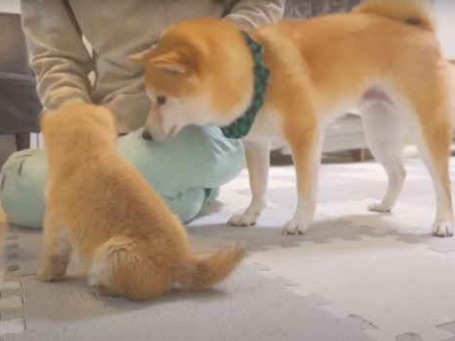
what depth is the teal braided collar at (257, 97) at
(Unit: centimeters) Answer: 137.4 centimeters
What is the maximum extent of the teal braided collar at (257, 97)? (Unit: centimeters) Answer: 17.2 centimeters
